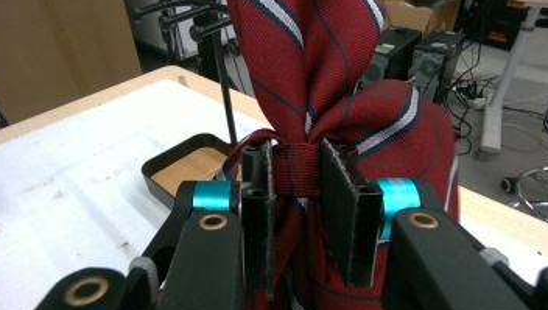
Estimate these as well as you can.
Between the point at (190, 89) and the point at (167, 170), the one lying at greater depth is the point at (190, 89).
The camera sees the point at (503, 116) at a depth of 168.7 cm.
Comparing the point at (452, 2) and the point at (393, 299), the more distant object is the point at (452, 2).
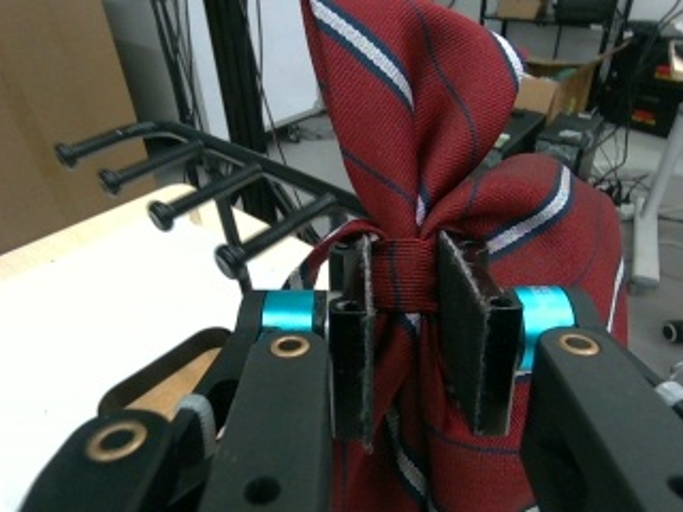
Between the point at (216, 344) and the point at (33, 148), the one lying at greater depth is the point at (33, 148).
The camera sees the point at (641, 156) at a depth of 205.2 cm.
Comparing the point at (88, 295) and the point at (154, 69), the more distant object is the point at (154, 69).
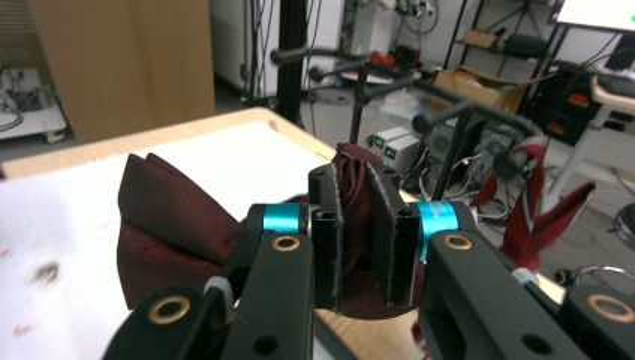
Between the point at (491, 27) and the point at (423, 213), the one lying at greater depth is the point at (491, 27).
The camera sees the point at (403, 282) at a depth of 8.4 cm.
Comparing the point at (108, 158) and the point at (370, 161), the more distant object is the point at (108, 158).
